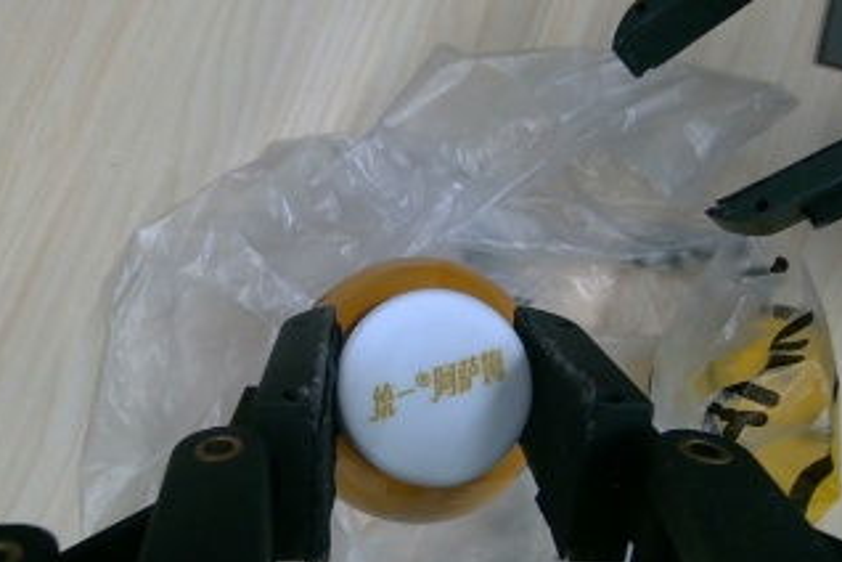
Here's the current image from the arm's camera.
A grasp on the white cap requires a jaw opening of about 0.030 m.
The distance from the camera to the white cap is 0.091 m.
